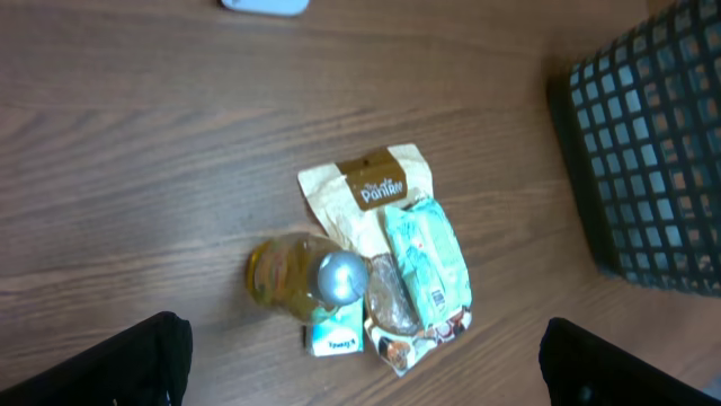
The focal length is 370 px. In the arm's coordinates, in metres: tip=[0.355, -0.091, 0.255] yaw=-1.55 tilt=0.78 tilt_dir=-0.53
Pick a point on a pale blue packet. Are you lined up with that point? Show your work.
Pale blue packet: at (419, 230)
Going straight down, the gripper lands at: (222, 290)
Error right in the image ~ 0.178 m
Error up in the image ~ 0.058 m
Image right, in the arm's axes = (cos(yaw), sin(yaw)) = (cos(-1.55), sin(-1.55)) = (0.021, -1.000)
Image up, in the arm's axes = (-sin(yaw), cos(yaw)) = (1.000, 0.021)
Move = error right * image right + error up * image up = 0.178 * (0.021, -1.000) + 0.058 * (1.000, 0.021) = (0.062, -0.177) m
Target = tip + move = (0.355, -0.091) + (0.062, -0.177) = (0.417, -0.268) m
Length of the move = sqrt(0.062**2 + (-0.177)**2) = 0.188 m
Lined up (within 0.02 m)? 0.188 >= 0.02, so no
